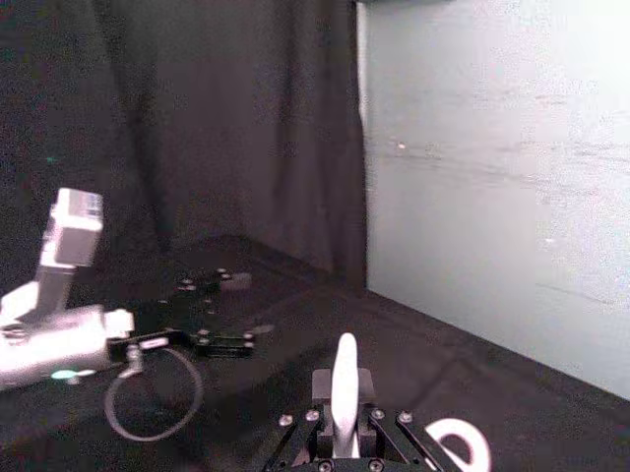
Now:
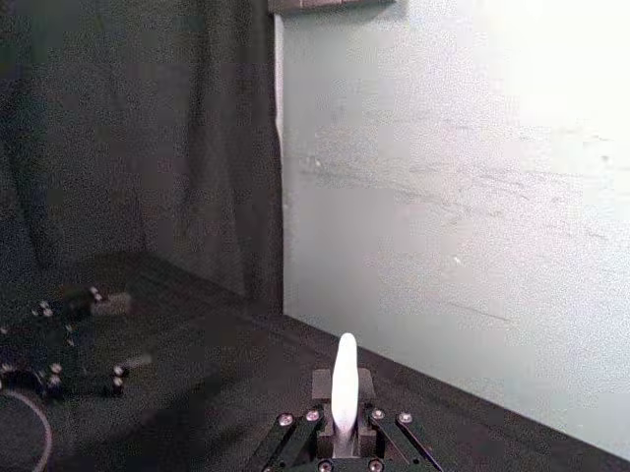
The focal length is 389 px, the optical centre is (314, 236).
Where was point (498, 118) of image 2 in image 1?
[599, 91]
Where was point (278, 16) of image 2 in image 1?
[360, 3]
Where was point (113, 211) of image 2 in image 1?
[217, 199]
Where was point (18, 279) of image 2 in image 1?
[147, 259]
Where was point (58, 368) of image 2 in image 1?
[204, 331]
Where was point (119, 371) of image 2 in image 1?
[248, 336]
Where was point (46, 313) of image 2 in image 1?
[190, 288]
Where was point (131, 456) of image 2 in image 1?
[258, 406]
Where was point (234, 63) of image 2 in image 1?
[320, 54]
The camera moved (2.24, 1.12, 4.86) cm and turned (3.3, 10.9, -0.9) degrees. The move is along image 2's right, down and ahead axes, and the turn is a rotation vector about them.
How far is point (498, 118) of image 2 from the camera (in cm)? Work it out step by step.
Match in image 1: (599, 91)
Lens distortion: small
With the camera's turn undone = (599, 91) rotated by (-3.3, -10.9, 0.9) degrees = (496, 133)
Shift in y = 133 - 118 = 15 px
Pixels from centre = 133 - 236 = -103 px
Depth = (focal length * move down - pixels from centre * move ahead) / shift = (389 * 1.12 - (-103) * 4.86) / 15 = (435.68 - (-500.58)) / 15 = 936.26 / 15 = 62.4 cm
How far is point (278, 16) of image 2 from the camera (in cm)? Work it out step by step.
Match in image 1: (360, 3)
Lens distortion: small
With the camera's turn undone = (360, 3) rotated by (-3.3, -10.9, 0.9) degrees = (289, 34)
Shift in y = 34 - 16 = 18 px
Pixels from centre = 34 - 236 = -202 px
Depth = (focal length * move down - pixels from centre * move ahead) / shift = (389 * 1.12 - (-202) * 4.86) / 18 = (435.68 - (-981.72)) / 18 = 1417.4 / 18 = 78.7 cm
